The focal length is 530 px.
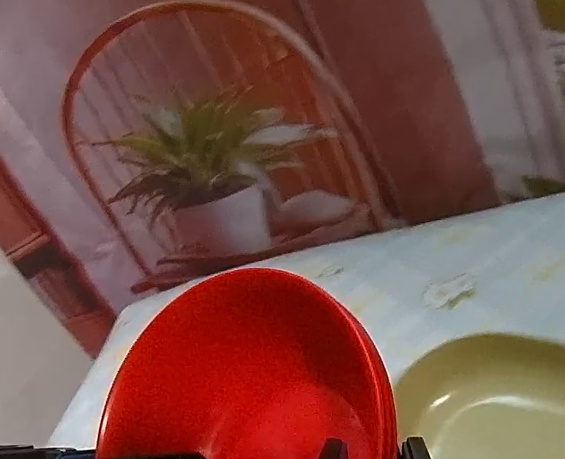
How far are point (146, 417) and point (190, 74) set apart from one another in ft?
1.575

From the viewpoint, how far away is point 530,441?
24.9 centimetres

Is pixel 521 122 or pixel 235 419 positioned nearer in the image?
pixel 235 419

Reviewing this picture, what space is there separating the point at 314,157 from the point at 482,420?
393 mm

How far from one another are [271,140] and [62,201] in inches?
15.38

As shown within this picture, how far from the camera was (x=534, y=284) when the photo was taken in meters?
0.366

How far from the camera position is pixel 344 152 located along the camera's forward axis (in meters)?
0.598

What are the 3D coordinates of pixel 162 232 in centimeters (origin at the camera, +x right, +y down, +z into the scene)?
(-17.3, 0.1, 77.3)

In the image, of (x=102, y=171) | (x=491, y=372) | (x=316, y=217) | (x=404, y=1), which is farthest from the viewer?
(x=102, y=171)

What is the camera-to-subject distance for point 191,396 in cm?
19.9

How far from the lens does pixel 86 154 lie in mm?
737

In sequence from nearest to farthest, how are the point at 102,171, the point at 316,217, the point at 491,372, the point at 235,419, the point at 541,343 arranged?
1. the point at 235,419
2. the point at 541,343
3. the point at 491,372
4. the point at 316,217
5. the point at 102,171

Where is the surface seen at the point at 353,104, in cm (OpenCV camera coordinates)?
(7.0, -13.2, 55.9)

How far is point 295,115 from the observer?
0.590 metres

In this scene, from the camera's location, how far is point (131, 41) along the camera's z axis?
60.4 cm

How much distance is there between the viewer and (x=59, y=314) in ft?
3.326

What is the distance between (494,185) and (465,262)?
16.0 centimetres

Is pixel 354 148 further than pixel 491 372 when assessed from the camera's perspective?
Yes

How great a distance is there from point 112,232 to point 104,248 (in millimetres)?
49

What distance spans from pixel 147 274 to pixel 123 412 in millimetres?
664

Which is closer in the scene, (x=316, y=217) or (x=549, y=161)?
(x=549, y=161)

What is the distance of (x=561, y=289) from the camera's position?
0.346m

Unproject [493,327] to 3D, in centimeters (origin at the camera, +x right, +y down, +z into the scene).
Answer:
(14.3, 6.5, 34.8)
